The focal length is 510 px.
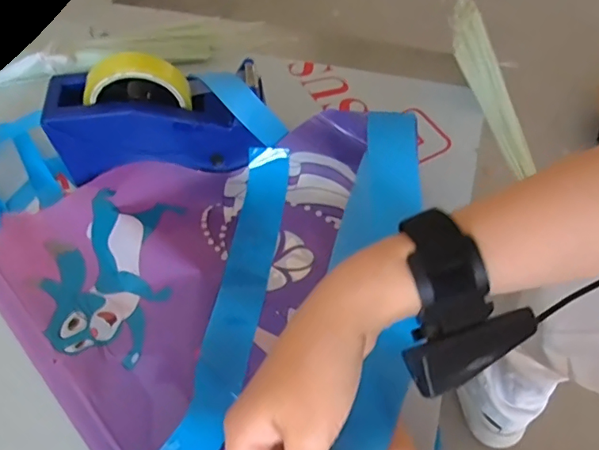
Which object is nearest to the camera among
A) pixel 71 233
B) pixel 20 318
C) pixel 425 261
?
pixel 425 261

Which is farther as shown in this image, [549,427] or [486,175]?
[486,175]

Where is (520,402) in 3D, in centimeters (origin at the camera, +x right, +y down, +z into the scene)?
(30.1, 24.1, 69.1)

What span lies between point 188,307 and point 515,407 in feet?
1.669

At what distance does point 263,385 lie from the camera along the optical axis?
0.825 ft

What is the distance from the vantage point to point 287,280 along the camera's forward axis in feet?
1.516

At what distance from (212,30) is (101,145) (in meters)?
0.252

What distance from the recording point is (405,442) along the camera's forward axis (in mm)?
302

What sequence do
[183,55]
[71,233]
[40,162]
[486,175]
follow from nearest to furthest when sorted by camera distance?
[71,233] < [40,162] < [183,55] < [486,175]

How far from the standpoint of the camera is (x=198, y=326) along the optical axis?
1.410ft

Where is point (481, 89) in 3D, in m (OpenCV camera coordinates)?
(0.199, -0.149, 0.556)

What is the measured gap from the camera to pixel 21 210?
20.57 inches

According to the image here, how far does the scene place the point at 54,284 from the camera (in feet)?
1.543

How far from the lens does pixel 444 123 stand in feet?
1.867

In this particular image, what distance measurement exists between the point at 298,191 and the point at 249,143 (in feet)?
0.223

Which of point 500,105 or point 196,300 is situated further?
point 500,105

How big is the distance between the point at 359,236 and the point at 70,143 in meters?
0.281

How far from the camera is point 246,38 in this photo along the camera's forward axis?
64.5 cm

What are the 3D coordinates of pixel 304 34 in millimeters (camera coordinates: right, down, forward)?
(16, -584, 1556)

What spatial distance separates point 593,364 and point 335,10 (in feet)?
4.486

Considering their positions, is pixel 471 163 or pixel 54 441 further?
pixel 471 163

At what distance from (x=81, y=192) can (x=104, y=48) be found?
0.751ft

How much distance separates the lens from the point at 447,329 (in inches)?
10.62
